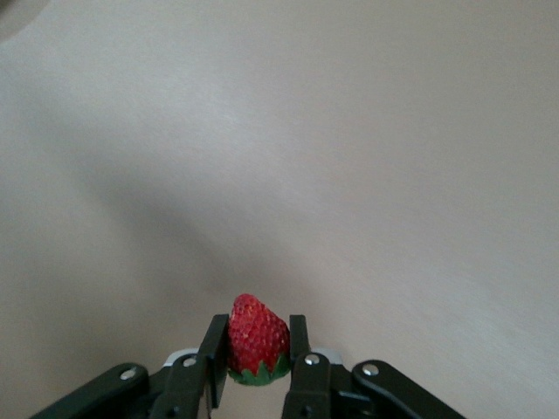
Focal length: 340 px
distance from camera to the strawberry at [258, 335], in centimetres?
13.6cm.
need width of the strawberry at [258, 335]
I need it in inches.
1.0in.
